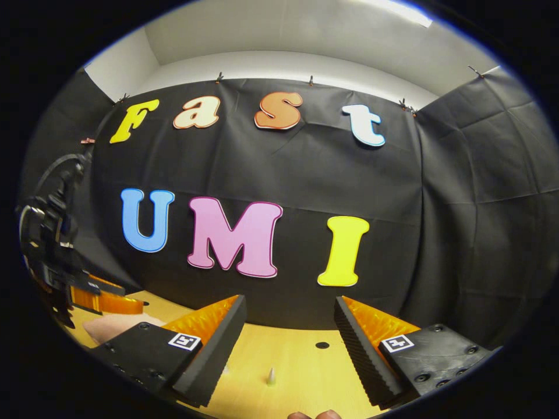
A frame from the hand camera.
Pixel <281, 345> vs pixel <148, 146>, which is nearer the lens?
pixel <281, 345>
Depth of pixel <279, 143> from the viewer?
about 69.6 cm
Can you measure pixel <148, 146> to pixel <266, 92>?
about 65.4 cm
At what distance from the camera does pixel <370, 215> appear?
about 64.8 cm
